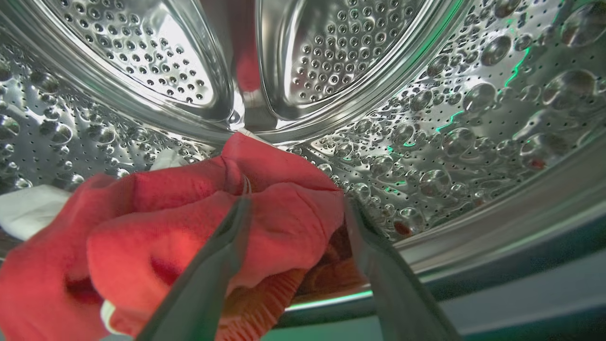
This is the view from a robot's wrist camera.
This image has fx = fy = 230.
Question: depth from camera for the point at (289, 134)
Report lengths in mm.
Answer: Roughly 337 mm from the viewpoint.

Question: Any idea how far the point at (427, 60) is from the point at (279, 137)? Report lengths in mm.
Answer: Roughly 204 mm.

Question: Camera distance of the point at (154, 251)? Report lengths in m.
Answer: Roughly 0.076 m from the viewpoint.

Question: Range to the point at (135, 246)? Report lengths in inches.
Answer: 2.9 in from the camera.

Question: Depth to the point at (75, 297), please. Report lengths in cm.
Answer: Estimated at 7.4 cm.

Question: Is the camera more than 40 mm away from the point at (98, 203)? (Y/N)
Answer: Y.

